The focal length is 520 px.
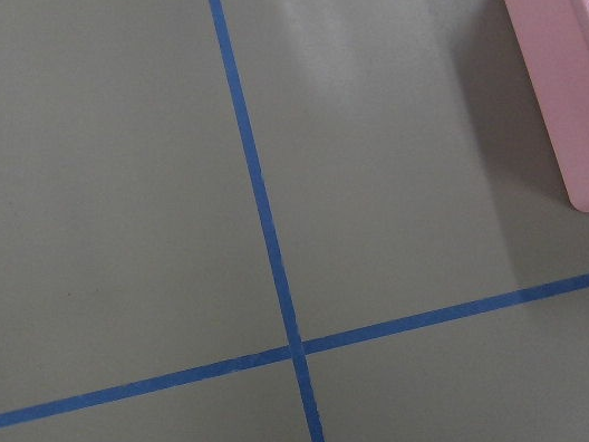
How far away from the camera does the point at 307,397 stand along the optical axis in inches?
15.12

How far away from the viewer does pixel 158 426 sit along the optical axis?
0.379 m

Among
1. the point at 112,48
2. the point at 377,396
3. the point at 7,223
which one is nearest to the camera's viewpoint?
the point at 377,396

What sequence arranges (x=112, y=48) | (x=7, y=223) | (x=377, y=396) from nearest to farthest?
(x=377, y=396)
(x=7, y=223)
(x=112, y=48)

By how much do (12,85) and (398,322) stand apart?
0.377m

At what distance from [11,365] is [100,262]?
102 mm

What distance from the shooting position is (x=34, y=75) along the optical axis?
440 millimetres

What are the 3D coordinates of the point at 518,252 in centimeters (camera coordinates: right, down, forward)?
(17.2, 2.5, 40.7)

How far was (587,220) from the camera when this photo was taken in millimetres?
412

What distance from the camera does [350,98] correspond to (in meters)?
0.435

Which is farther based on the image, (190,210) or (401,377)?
(190,210)

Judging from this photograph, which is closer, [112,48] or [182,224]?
[182,224]

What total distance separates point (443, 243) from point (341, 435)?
0.164 m

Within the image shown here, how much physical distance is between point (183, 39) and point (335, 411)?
329 mm

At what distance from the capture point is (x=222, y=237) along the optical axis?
410 millimetres

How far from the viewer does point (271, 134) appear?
0.429m

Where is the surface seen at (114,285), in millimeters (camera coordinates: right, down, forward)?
(-141, 50, 401)

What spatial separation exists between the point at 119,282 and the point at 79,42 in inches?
8.43

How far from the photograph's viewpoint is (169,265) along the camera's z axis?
0.405 m

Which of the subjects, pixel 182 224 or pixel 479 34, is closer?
pixel 182 224

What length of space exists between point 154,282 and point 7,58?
0.239 meters

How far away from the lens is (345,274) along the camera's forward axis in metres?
0.404

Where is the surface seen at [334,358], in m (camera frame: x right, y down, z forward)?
(0.030, 0.104, 0.390)
